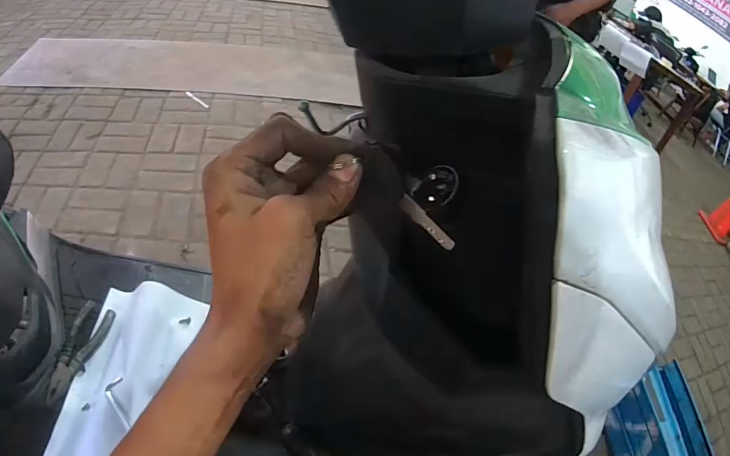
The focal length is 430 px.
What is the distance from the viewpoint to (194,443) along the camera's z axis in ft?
0.738

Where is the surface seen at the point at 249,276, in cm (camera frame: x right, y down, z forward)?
(-5.6, 2.4, 20.2)

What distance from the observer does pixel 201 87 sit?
6.083 ft

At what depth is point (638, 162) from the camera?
18.6cm

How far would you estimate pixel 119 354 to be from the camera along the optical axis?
514 millimetres

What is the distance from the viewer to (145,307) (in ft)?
1.840

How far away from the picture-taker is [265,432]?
0.549 meters

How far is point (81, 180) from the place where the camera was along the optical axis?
49.19 inches

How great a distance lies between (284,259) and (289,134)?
0.244 ft

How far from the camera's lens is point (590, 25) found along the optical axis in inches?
53.75

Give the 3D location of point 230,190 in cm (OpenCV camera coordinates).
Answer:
(-7.0, -2.0, 21.6)

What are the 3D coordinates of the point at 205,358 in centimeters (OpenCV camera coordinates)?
(-8.4, 7.0, 21.1)

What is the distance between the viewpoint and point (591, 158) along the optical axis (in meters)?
0.150
